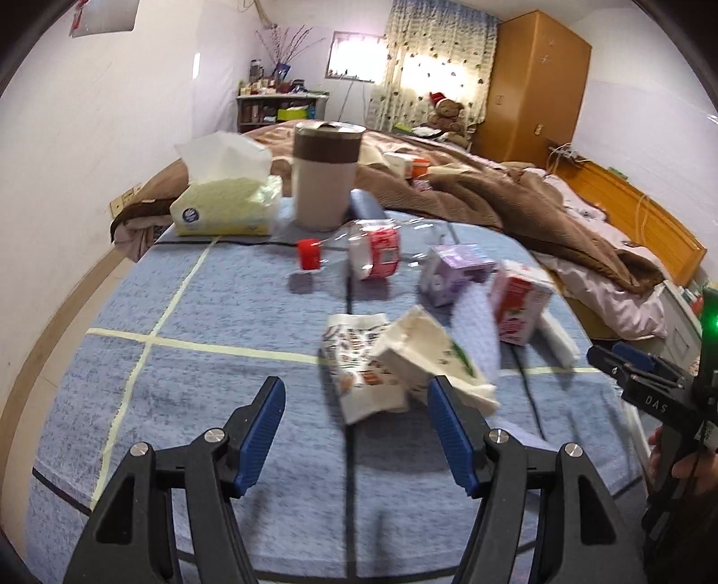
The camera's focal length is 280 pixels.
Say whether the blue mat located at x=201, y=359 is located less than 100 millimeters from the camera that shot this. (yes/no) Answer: no
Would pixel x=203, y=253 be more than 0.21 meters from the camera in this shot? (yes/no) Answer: yes
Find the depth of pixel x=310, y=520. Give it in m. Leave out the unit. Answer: 0.122
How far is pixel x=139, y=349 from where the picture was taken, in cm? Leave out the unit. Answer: 17.6
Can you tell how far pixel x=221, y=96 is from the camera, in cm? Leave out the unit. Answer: 139.9
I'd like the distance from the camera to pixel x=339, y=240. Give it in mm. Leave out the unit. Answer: 329
